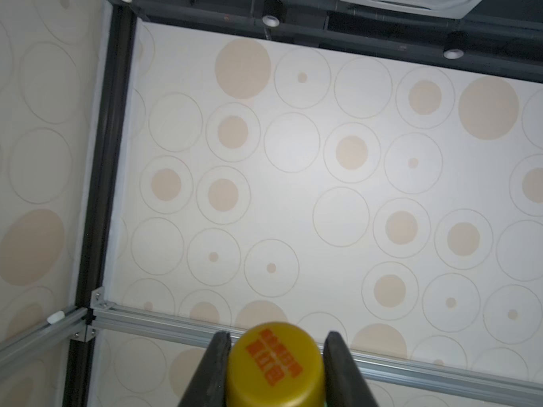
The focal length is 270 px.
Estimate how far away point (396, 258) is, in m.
0.49
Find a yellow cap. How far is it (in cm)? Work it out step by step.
Location: (275, 370)
Edges: (227, 377), (323, 377)
Apparent size = 323 - 227 = 96 px
Real size ≈ 2.7 cm
Depth = focal length × real size / apparent size = 270 × 2.7 / 96 = 7.6 cm
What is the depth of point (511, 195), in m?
0.48
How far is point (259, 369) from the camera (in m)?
0.07
